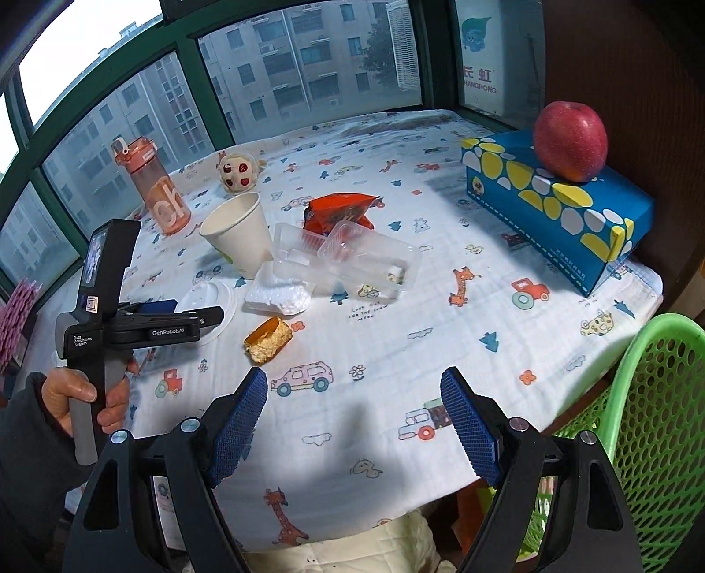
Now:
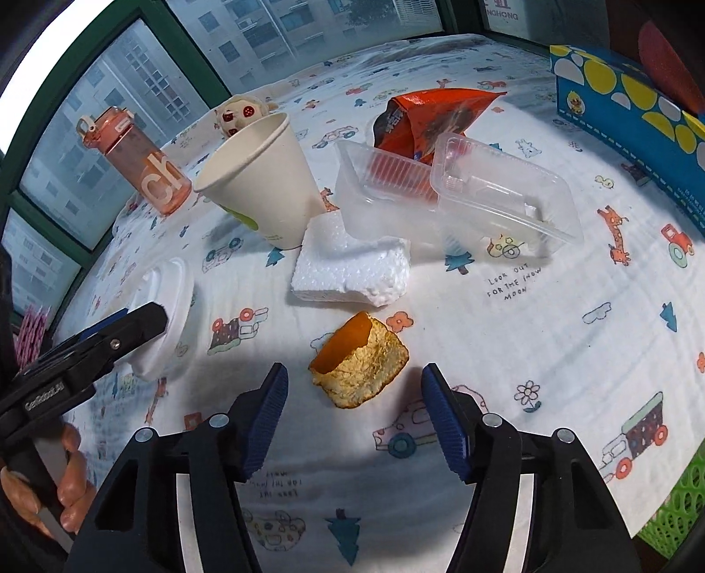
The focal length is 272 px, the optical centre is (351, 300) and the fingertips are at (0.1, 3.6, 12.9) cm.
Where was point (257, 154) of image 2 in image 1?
[239, 221]
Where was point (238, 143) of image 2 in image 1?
[229, 208]
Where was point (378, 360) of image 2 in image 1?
[281, 343]
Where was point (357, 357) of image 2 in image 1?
[269, 339]
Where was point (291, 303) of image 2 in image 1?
[244, 310]
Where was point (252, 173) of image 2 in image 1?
[234, 231]
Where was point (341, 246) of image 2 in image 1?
[274, 281]
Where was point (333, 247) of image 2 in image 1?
[270, 281]
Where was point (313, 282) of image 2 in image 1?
[256, 298]
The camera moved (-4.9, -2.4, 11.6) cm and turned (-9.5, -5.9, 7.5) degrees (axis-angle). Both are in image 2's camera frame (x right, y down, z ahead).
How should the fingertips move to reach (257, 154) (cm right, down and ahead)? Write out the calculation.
Same point in image 1: (239, 221)
Lens distortion: too large to triangulate
Estimated depth ≈ 12.6 cm
Right of the camera ≈ -5.1 cm
Down from the camera ≈ -7.9 cm
From the fingertips = (right, down, depth) − fingertips = (-5.1, -7.9, 12.6) − (0.1, 3.6, 12.9) = (-5.2, -11.5, -0.3) cm
Is that point where the fingertips would close? no
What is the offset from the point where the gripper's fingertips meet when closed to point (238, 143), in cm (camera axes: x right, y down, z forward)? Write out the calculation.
Same point in image 1: (229, 208)
Lens distortion: too large to triangulate
Estimated depth ≈ 16.2 cm
Right of the camera ≈ -8.3 cm
Down from the camera ≈ -11.5 cm
From the fingertips = (right, down, depth) − fingertips = (-8.3, -11.5, 16.2) − (0.1, 3.6, 12.9) = (-8.4, -15.1, 3.3) cm
Is that point where the fingertips would close? no
